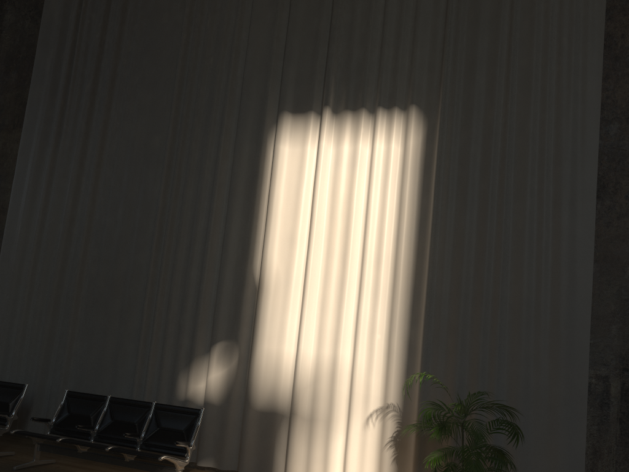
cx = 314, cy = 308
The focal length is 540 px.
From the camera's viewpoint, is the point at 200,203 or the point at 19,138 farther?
the point at 19,138

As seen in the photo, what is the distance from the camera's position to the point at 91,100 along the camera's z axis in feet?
25.1

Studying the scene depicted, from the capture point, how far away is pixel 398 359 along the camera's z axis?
583cm

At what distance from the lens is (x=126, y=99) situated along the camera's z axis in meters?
7.44

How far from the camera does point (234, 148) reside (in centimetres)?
691

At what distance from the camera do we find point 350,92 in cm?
642

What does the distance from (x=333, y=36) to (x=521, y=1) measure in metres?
2.13

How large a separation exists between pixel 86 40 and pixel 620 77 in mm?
7026

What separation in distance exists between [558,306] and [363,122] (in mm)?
2989

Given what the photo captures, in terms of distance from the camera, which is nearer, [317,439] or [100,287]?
[317,439]

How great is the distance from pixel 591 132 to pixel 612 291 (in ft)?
5.39

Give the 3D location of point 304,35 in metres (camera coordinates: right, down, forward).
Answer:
(-0.13, -3.40, 6.73)

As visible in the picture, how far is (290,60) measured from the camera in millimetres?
6691

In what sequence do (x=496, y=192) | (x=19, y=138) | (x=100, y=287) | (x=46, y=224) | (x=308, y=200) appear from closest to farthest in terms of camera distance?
(x=496, y=192)
(x=308, y=200)
(x=100, y=287)
(x=46, y=224)
(x=19, y=138)

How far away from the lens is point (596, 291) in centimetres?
547

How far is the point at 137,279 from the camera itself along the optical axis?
23.0 ft

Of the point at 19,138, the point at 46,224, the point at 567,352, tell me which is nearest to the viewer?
the point at 567,352

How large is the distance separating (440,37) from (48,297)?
598 centimetres

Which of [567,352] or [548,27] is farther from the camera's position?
[548,27]

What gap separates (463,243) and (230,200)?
2.87m

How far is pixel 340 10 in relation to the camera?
656 centimetres

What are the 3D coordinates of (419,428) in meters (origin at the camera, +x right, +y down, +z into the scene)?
(1.09, 1.24, 5.61)

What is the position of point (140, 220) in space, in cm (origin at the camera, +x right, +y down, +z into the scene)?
(-229, -116, 711)
